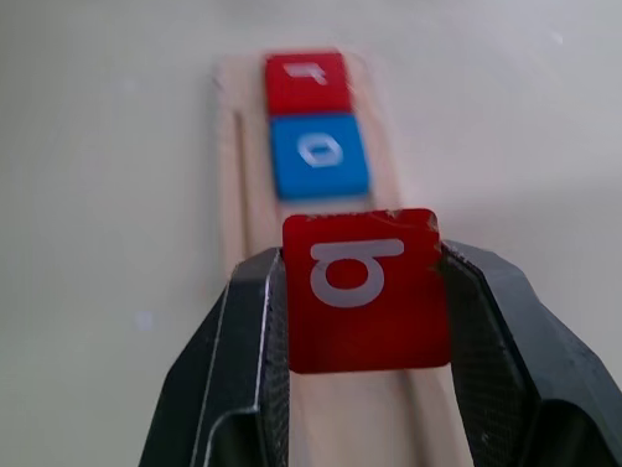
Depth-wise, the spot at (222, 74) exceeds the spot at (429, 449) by 0.059 m.
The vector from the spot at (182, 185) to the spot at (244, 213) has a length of 0.026 m.
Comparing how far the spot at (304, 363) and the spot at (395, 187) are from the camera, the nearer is the spot at (304, 363).
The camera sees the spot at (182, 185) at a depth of 0.172 m.
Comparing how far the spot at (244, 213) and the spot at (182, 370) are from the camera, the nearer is the spot at (182, 370).
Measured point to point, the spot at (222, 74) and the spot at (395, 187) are 0.084 m apart.
